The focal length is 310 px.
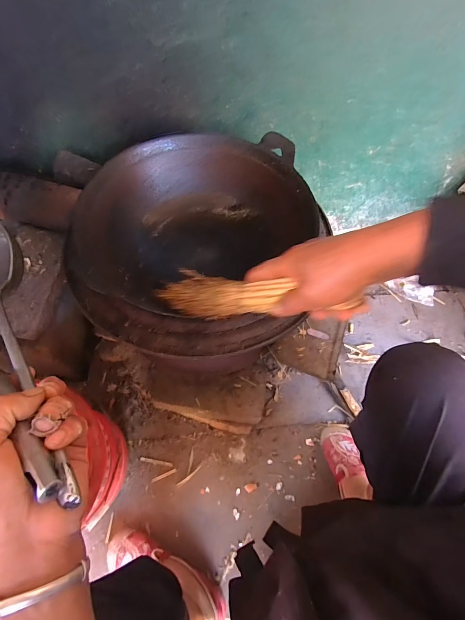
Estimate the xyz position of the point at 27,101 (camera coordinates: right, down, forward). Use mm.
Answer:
(-382, -389, 588)

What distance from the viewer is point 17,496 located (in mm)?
179

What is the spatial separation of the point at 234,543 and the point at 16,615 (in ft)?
1.834

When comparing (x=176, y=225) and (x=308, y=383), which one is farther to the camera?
(x=308, y=383)

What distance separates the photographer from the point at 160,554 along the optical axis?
0.576m

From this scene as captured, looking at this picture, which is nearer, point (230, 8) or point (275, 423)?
point (230, 8)

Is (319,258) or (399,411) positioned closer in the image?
(319,258)

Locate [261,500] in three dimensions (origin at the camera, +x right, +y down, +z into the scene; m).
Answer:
(0.061, 0.401, 0.657)

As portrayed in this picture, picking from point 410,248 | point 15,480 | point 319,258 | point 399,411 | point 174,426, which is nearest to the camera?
point 15,480

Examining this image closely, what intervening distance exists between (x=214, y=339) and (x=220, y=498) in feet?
1.333

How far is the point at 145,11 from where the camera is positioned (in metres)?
0.488

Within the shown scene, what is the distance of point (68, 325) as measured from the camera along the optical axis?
2.330 ft

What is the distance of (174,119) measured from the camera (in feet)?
2.065

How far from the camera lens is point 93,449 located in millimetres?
464

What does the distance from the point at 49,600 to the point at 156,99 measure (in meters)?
0.704

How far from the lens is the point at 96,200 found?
546 mm

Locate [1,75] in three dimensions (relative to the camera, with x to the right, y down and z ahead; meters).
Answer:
(-0.402, -0.407, 0.548)

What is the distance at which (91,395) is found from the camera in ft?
2.464

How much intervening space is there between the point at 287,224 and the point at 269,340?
232mm

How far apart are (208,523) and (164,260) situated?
53.5 centimetres

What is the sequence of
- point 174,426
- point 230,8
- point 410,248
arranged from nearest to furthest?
point 410,248, point 230,8, point 174,426

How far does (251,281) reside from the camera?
13.54 inches

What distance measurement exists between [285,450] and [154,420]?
308 millimetres
